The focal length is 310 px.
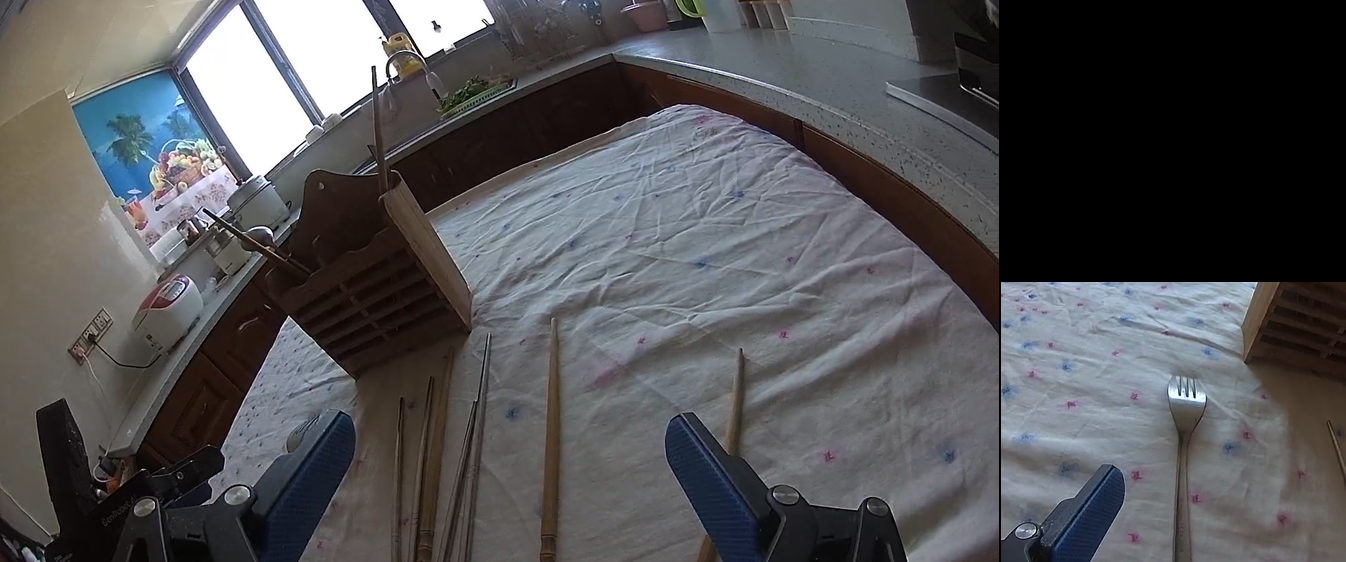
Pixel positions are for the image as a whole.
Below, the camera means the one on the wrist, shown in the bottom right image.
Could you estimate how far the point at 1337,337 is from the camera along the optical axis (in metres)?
0.238

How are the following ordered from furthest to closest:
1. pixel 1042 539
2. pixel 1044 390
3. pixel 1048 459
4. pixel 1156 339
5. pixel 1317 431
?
pixel 1156 339
pixel 1317 431
pixel 1044 390
pixel 1048 459
pixel 1042 539

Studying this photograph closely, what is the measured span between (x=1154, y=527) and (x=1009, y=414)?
123 mm

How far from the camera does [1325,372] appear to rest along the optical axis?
27.4 centimetres

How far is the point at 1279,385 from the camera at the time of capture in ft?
0.866

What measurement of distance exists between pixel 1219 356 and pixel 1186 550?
168mm

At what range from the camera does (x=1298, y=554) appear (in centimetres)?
17.9

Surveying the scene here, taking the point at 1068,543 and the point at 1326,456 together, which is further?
the point at 1326,456

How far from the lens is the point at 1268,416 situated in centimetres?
24.1

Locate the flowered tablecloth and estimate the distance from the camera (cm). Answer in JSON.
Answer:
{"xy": [1059, 372], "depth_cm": 22.8}

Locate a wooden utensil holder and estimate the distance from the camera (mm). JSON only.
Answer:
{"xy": [1334, 315], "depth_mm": 221}

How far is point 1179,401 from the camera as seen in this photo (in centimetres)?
21.8

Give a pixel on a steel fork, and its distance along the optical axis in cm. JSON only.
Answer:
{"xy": [1184, 493], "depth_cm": 19.4}

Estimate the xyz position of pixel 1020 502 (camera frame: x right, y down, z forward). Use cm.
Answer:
(-9.4, 5.0, 16.9)

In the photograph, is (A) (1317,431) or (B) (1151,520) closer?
(B) (1151,520)

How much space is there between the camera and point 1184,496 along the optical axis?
0.192 m

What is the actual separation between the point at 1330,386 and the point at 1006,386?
287mm

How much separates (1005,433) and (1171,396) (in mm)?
120

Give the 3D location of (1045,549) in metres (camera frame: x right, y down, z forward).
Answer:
(-0.036, 0.035, 0.075)

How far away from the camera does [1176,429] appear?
219 mm
